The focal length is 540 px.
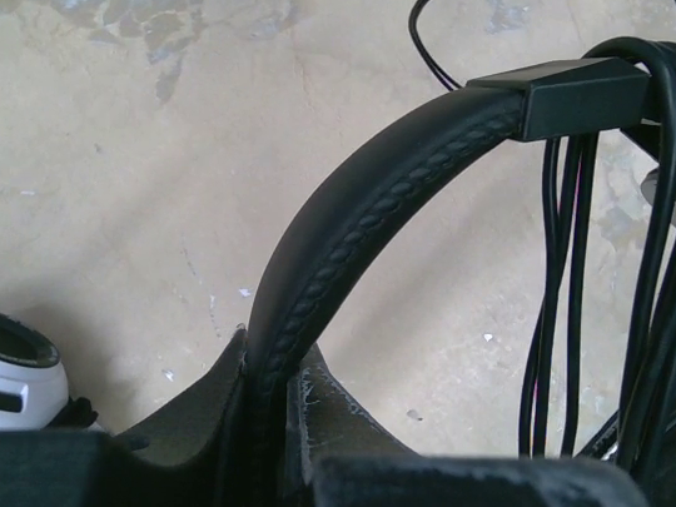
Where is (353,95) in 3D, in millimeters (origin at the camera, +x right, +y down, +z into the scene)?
(10, -110, 375)

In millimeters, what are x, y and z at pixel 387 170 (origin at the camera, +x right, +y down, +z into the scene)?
(8, -14, 94)

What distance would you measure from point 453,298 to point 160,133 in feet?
0.744

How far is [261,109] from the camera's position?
366 millimetres

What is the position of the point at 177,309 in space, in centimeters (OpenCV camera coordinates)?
(-10.5, 3.7, 34.5)

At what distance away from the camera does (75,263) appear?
0.340 m

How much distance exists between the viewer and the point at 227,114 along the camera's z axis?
1.191 feet

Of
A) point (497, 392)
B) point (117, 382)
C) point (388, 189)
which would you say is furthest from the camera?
point (497, 392)

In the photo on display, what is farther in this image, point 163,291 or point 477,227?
point 477,227

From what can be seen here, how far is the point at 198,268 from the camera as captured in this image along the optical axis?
349 millimetres

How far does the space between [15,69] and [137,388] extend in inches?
9.02

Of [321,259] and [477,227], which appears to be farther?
[477,227]

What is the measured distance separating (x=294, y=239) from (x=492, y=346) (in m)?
0.293

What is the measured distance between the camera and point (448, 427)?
35.8cm

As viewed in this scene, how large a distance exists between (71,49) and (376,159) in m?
0.342

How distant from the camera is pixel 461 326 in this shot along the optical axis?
36.7 cm

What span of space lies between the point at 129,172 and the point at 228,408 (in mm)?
295

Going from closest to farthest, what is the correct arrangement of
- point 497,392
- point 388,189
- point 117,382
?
point 388,189, point 117,382, point 497,392

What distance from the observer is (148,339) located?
0.341 m

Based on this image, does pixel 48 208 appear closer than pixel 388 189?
No

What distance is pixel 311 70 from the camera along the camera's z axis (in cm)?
37.4

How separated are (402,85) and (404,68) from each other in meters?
0.013

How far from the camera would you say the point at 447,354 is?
363 millimetres
